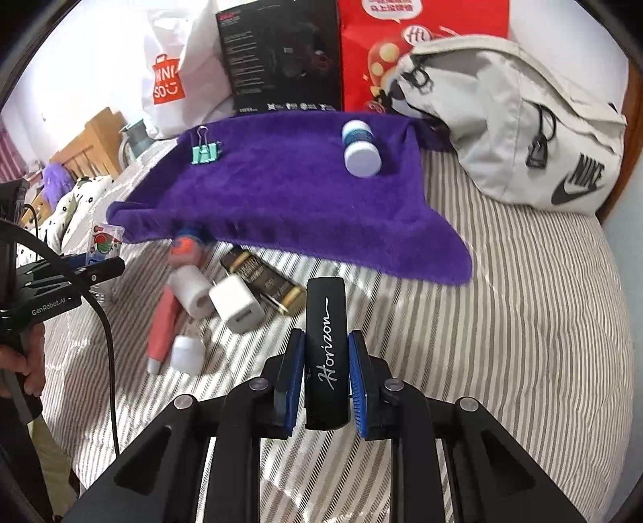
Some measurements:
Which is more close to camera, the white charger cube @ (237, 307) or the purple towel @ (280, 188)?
The white charger cube

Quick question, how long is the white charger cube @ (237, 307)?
Approximately 0.040 m

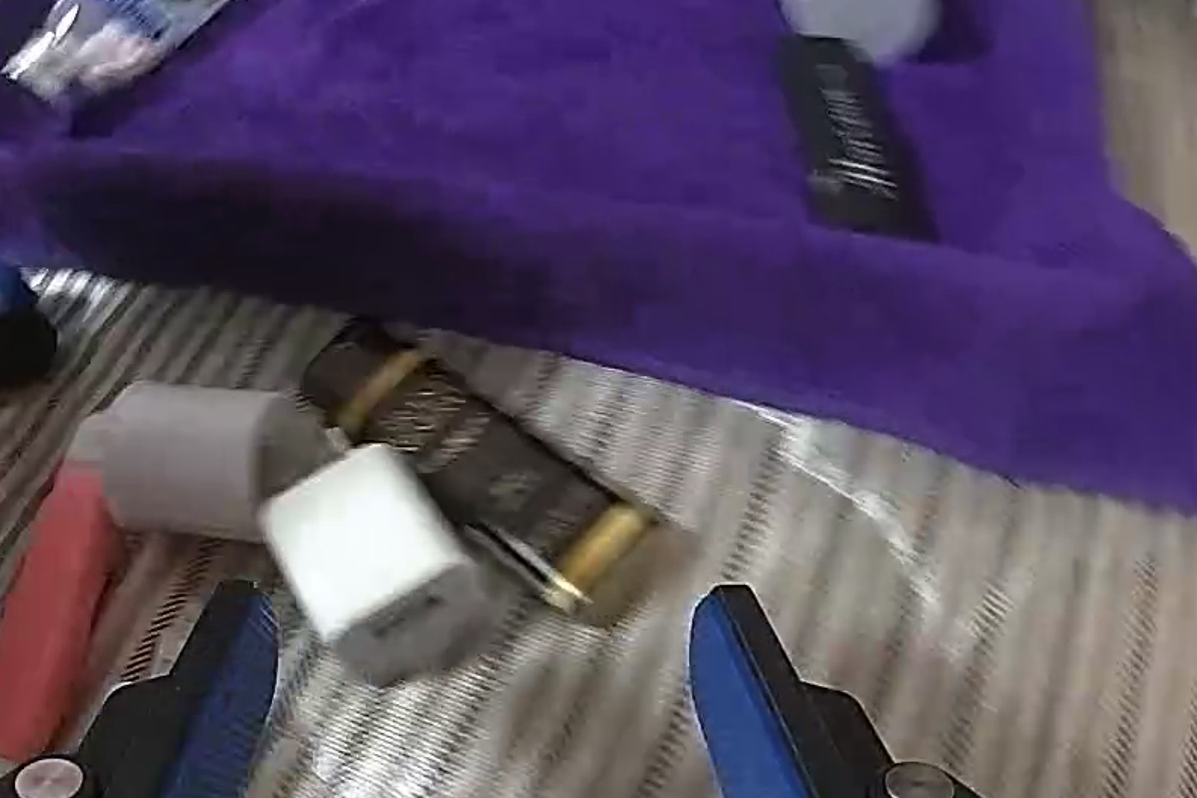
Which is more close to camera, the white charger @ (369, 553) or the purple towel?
The white charger

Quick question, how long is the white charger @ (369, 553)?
Approximately 0.040 m

